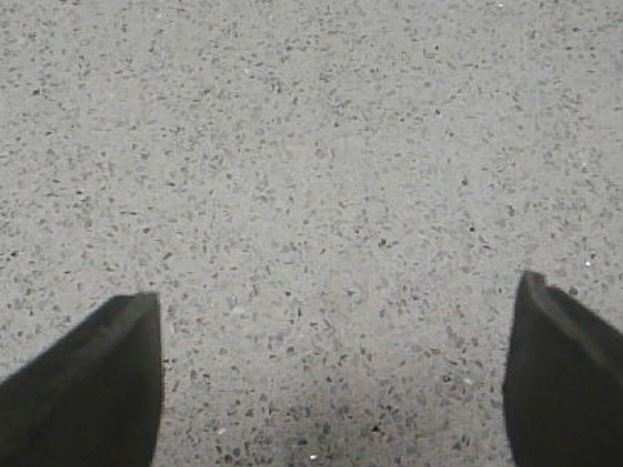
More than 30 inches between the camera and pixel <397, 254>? no
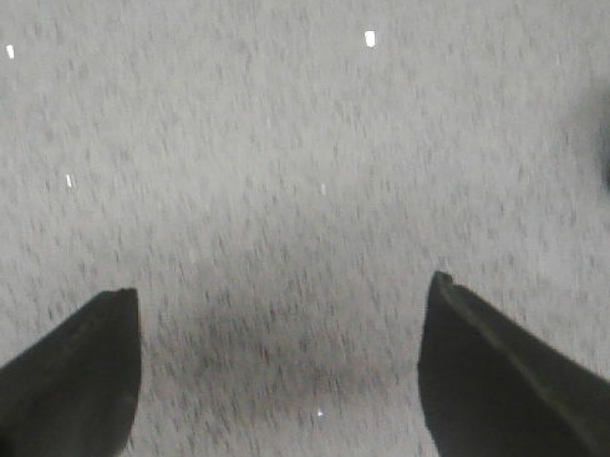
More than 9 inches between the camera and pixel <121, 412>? no
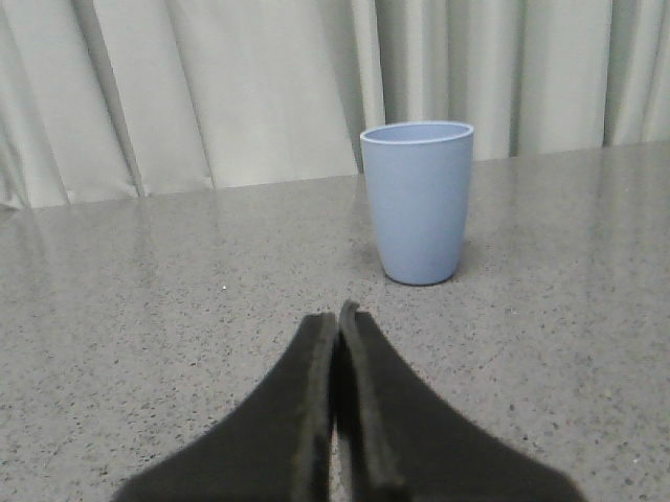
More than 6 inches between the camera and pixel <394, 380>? no
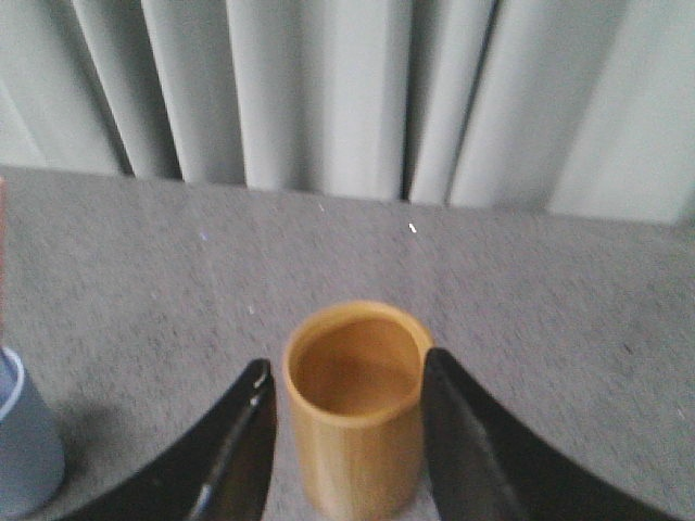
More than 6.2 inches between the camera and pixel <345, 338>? yes
